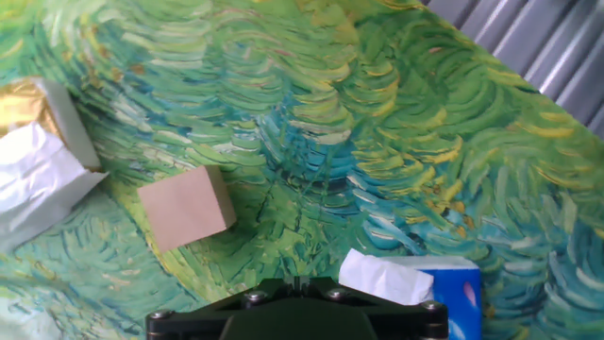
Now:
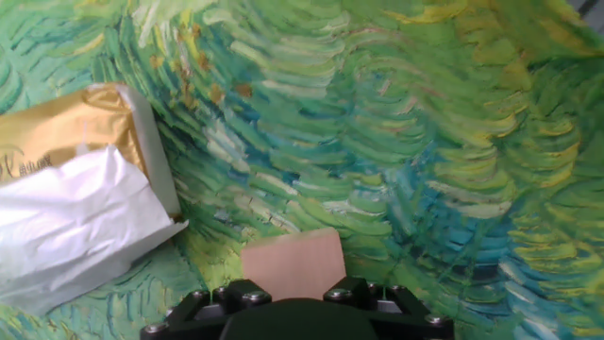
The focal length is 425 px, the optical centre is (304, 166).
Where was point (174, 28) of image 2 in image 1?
[76, 29]
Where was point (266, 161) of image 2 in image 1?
[163, 121]
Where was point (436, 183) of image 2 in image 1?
[295, 122]
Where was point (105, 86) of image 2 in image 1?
[24, 79]
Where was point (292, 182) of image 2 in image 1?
[186, 134]
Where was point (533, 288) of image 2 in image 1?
[374, 192]
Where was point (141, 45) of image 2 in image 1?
[53, 45]
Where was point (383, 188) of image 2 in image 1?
[256, 130]
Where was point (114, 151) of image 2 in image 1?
[36, 125]
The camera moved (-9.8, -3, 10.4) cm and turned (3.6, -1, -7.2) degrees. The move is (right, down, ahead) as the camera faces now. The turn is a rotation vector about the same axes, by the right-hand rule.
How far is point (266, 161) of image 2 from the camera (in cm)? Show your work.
In image 1: (163, 121)
Lens distortion: small
Corrected for the turn = (163, 121) rotated by (-3.6, 1, 7.2) degrees = (177, 131)
Parallax in x = 177 - 266 = -89 px
Pixels from centre = 177 - 304 = -127 px
Depth = (focal length * move right - pixels from centre * move ahead) / parallax = (425 * (-9.8) - (-127) * 10.4) / (-89) = (-4165 - (-1320.8)) / (-89) = -2844.2 / (-89) = 32.0 cm
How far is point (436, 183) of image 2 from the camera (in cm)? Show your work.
In image 1: (295, 122)
Lens distortion: small
Corrected for the turn = (295, 122) rotated by (-3.6, 1, 7.2) degrees = (306, 148)
Parallax in x = 306 - 436 = -130 px
Pixels from centre = 306 - 304 = 2 px
Depth = (focal length * move right - pixels from centre * move ahead) / parallax = (425 * (-9.8) - 2 * 10.4) / (-130) = (-4165 - 20.8) / (-130) = -4185.8 / (-130) = 32.2 cm
